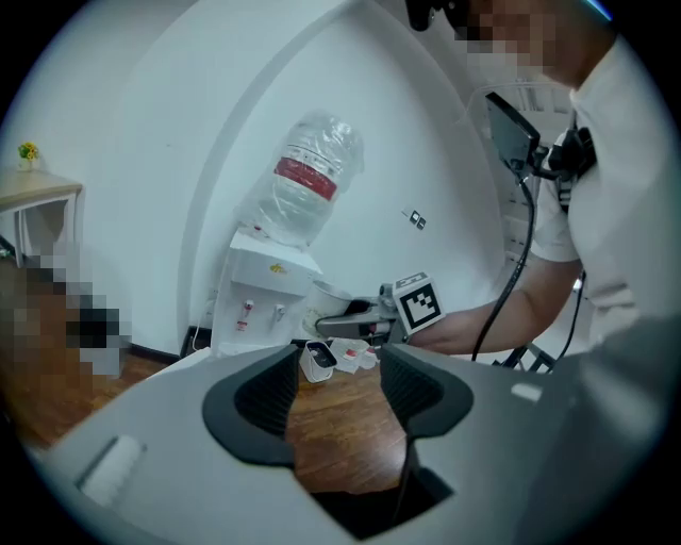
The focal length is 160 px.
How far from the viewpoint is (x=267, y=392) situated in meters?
0.061

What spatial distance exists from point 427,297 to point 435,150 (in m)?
1.594

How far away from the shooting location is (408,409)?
0.064m

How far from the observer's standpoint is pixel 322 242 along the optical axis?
985 millimetres

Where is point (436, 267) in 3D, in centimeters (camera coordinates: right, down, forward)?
(104.3, -4.1, 159.6)

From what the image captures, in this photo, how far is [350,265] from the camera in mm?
1141

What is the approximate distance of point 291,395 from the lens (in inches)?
3.15

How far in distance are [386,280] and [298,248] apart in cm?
96.6

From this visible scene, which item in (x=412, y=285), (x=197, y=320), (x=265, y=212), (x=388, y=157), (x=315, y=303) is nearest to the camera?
(x=412, y=285)

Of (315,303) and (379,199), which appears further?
(379,199)

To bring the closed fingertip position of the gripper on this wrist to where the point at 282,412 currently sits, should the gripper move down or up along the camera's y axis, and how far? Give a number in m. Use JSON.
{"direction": "down", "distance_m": 0.026}

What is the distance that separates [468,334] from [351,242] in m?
0.929

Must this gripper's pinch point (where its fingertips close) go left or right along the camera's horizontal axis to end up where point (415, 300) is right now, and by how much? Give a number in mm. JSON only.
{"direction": "right", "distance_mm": 93}

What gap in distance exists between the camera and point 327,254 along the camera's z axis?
1.030 metres

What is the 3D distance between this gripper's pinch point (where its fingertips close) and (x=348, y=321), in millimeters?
109

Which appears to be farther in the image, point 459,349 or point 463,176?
point 463,176

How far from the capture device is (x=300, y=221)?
47.1cm

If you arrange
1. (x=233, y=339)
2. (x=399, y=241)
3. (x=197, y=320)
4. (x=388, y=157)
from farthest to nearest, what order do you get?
1. (x=399, y=241)
2. (x=388, y=157)
3. (x=197, y=320)
4. (x=233, y=339)

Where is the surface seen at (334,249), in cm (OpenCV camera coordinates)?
(-4.0, -14.3, 103.9)

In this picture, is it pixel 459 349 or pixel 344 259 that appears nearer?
pixel 459 349

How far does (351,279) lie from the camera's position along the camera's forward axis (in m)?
1.190

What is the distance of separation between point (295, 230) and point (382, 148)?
0.928 meters

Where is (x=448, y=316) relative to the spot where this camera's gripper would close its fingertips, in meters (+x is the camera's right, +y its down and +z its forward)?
(0.162, 0.018, 0.112)

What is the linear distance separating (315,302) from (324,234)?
788mm

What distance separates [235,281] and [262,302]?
0.121 m

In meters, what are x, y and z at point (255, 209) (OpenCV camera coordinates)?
(-0.251, -0.185, 0.427)

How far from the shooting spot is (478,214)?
1703 mm
